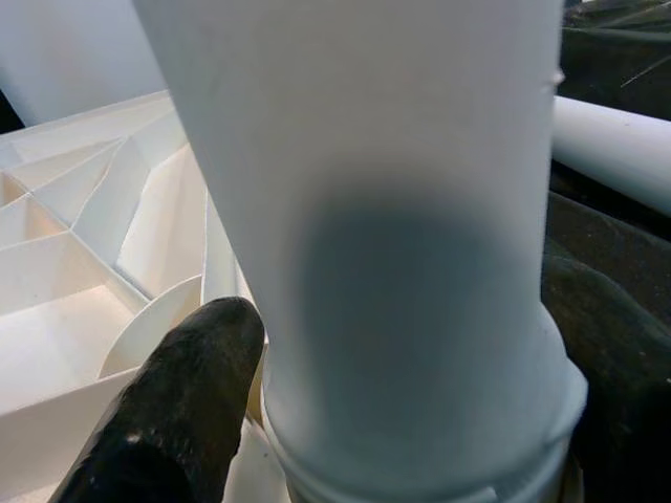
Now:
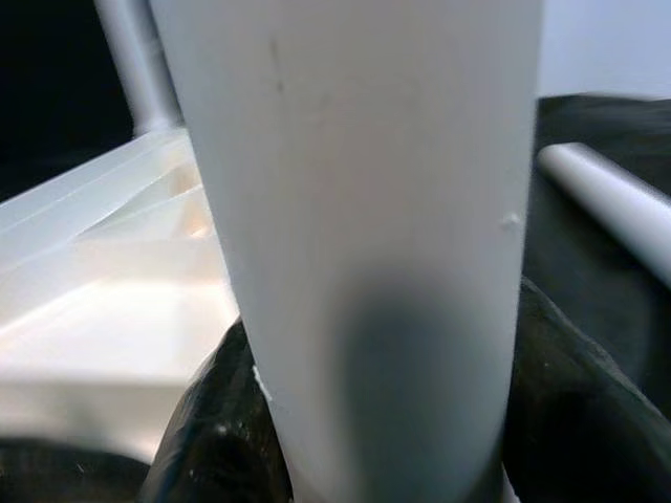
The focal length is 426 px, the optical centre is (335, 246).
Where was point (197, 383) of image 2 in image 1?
on the gripper
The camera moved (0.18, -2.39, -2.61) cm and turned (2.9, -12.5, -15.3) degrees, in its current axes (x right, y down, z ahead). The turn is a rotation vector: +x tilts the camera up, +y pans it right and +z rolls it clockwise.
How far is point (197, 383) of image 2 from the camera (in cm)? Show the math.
In image 1: it moves with the camera, so can't triangulate
Depth by eye ≈ 6.3 cm
